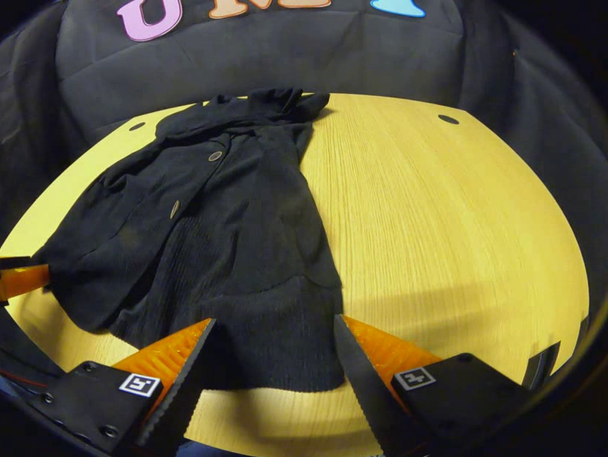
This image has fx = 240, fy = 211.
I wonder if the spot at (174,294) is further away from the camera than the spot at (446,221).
No.

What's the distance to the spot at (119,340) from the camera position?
13.5 cm.

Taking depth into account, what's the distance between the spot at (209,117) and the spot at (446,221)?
39.8 cm.

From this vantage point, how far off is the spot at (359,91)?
60.3 cm.

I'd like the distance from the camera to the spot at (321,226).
21.1 cm.

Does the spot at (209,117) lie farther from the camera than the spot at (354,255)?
Yes.

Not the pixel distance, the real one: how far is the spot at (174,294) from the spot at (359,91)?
73.0 cm.

